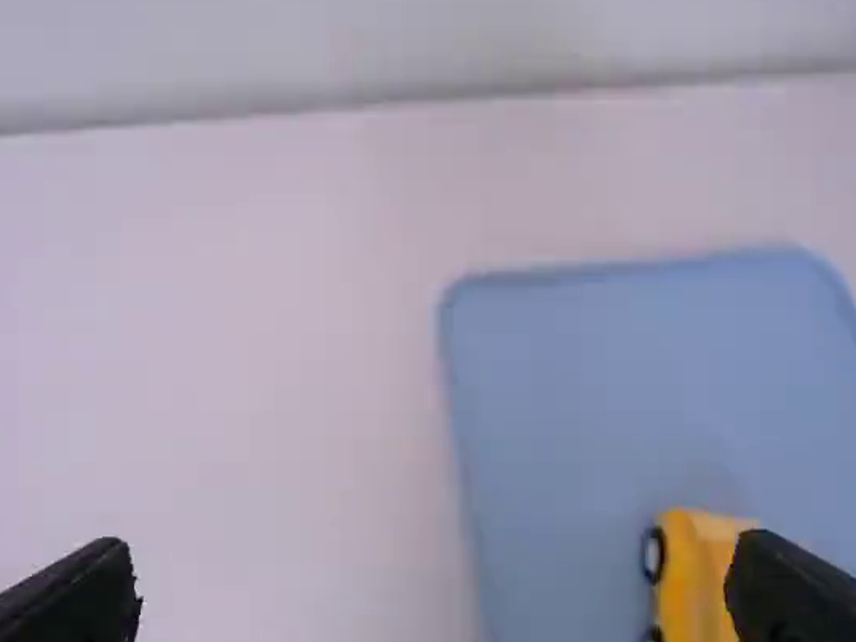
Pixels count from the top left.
Operator: In an unaltered print of this photo, which half, left or right, should you tell a friend to check for the black wheel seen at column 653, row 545?
Robot: right
Operator: With the gripper at the image centre, which of its sides is more likely to bump the blue tray seen at column 622, row 393, left or right?
Robot: right
